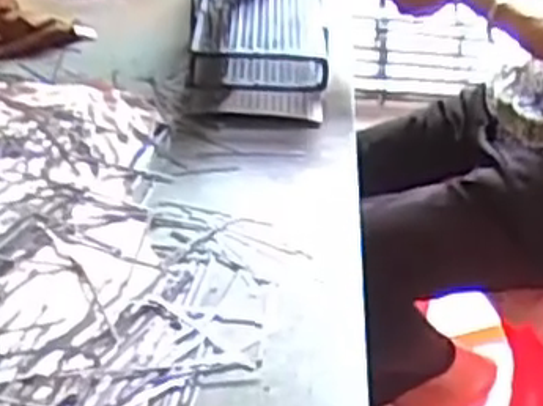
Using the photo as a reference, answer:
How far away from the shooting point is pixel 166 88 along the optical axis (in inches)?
46.14

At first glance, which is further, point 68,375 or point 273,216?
point 273,216

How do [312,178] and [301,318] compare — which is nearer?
[301,318]

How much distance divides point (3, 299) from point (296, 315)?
23.2cm

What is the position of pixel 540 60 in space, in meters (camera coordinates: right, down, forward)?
(0.306, -0.162, 1.107)

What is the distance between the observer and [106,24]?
1434 mm

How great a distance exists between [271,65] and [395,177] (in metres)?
0.343

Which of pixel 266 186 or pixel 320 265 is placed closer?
pixel 320 265

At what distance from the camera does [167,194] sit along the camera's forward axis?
0.937 metres

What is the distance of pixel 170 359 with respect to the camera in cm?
71.3

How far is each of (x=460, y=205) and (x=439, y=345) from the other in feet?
0.886

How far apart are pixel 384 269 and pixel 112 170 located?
0.298 m

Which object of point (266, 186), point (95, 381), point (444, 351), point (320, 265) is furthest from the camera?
point (444, 351)

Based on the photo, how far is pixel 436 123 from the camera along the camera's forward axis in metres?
1.317

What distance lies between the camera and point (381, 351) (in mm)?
1131

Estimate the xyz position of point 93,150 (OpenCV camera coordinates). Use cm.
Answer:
(-18.5, -5.5, 101.3)

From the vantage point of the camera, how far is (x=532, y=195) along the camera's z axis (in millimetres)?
1019

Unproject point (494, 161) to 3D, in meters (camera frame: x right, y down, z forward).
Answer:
(0.250, -0.047, 1.096)

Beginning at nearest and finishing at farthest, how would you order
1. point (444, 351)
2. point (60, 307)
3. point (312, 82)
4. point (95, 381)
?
point (95, 381) → point (60, 307) → point (312, 82) → point (444, 351)

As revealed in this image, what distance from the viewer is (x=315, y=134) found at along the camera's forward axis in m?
1.082

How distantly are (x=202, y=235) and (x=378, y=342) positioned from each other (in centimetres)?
32.9

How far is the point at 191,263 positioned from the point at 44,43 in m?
0.542

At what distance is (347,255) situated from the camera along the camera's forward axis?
890 mm
